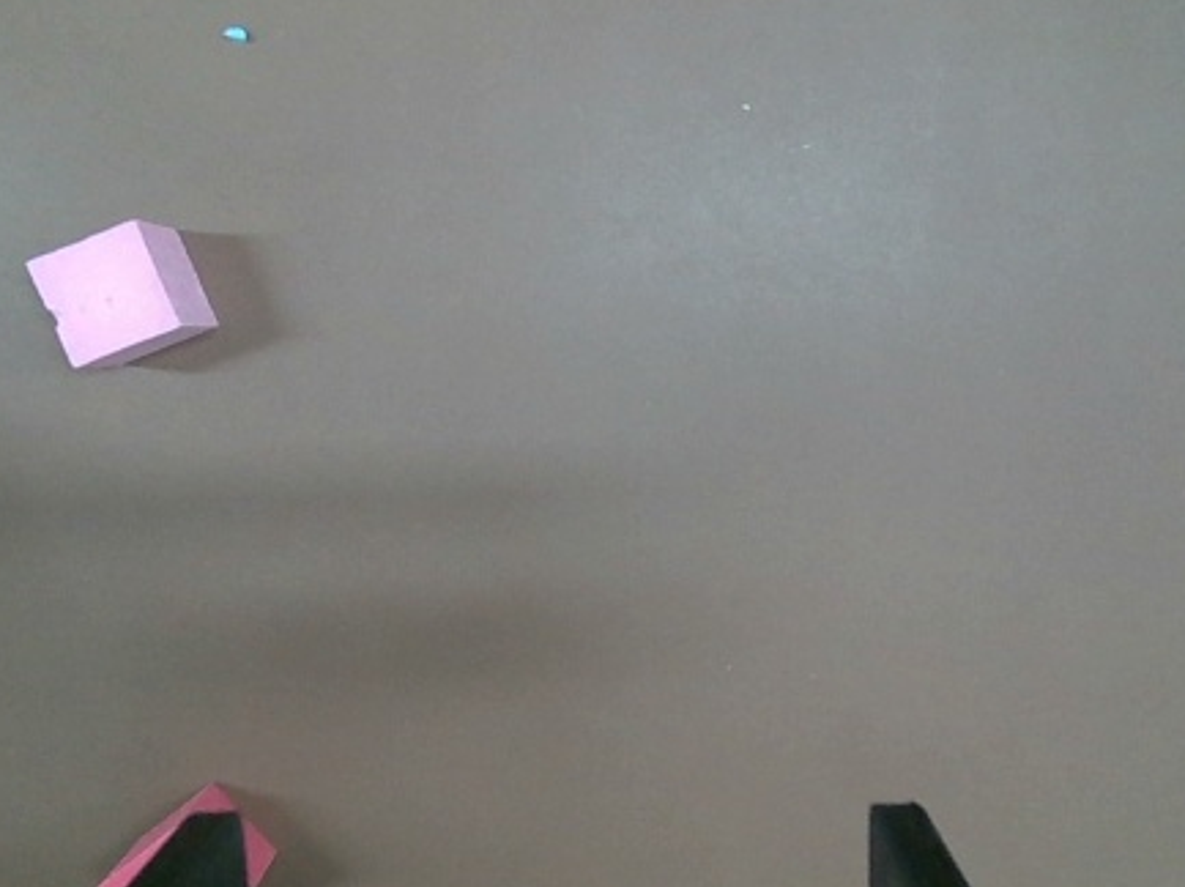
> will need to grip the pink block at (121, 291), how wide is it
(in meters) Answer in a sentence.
A gripper closing on the pink block at (121, 291) needs an opening of about 0.075 m.
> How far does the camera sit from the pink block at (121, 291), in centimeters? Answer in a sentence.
From the viewpoint of this photo, the pink block at (121, 291) is 54.5 cm away.
